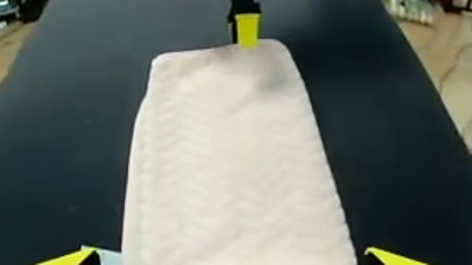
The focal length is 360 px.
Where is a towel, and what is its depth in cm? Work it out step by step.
Pixel: (230, 191)
Endpoints: (123, 228), (331, 173)
Span in the image = √((331 - 123)² + (228 - 173)²) = 215 px
Actual span ≈ 20.3 cm
Depth = focal length · actual span / span in the image = 360 · 20.3 / 215 = 34.0 cm
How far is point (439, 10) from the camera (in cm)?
184.9
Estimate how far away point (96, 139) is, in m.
0.415
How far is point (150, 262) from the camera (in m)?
0.285
